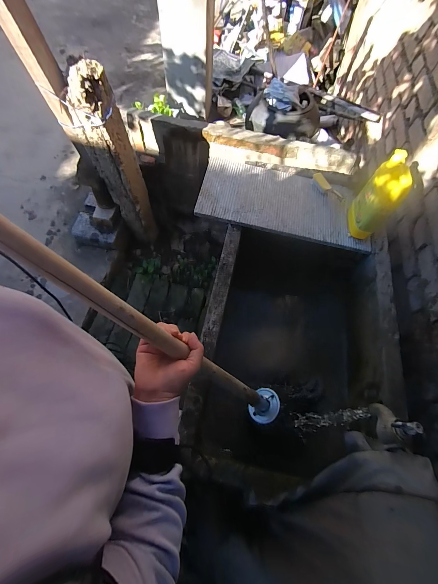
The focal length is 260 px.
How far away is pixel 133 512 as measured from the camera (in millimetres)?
292

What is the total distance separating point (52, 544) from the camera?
16.2 centimetres

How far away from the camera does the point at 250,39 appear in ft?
6.998

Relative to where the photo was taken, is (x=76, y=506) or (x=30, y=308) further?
(x=30, y=308)

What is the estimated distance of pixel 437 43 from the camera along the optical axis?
92.3 cm

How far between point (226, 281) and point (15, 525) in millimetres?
633

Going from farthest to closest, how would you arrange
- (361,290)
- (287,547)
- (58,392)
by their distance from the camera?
(361,290) > (287,547) > (58,392)

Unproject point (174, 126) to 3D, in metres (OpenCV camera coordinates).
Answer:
(-0.222, -0.827, 1.291)

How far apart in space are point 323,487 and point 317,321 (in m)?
0.613

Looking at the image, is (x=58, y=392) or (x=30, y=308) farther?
(x=30, y=308)

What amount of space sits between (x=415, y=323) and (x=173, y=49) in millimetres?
1914

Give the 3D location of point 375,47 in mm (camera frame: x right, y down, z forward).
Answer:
(902, -1409, 1493)

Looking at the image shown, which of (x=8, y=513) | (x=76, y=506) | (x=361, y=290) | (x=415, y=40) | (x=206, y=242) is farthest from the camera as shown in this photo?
(x=206, y=242)

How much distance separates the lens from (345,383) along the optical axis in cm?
79.0

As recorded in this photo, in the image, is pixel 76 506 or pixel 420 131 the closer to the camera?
pixel 76 506

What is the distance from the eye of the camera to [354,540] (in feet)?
0.973

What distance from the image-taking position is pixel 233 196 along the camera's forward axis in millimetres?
868

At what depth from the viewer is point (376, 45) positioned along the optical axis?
1.499 metres

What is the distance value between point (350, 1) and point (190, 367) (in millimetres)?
2872

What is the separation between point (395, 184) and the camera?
0.696m

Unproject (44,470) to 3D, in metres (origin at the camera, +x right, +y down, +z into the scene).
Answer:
(-0.126, 0.128, 0.186)

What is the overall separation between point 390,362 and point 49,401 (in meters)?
0.744

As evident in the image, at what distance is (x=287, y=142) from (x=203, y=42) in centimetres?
83.4
